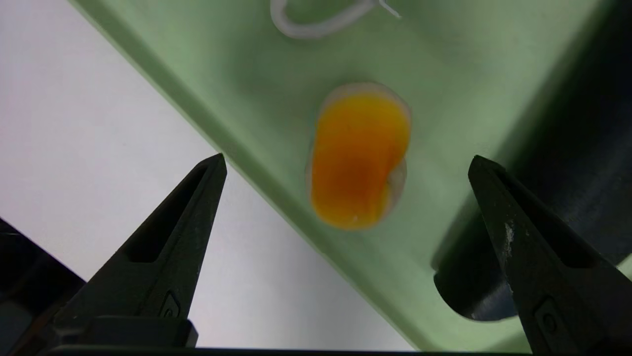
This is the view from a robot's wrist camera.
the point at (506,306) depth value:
0.153 m
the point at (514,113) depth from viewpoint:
0.158 m
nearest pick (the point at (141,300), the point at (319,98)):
the point at (141,300)
